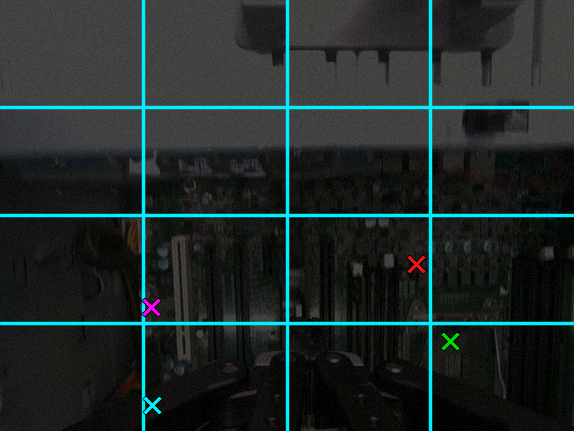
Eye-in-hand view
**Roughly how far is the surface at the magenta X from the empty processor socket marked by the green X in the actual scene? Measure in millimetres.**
222

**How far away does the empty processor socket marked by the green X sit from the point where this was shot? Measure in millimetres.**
262

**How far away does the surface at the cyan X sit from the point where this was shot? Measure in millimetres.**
82

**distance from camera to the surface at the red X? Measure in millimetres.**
257

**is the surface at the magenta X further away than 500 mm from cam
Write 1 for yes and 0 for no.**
0

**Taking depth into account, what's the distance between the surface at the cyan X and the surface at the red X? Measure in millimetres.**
216

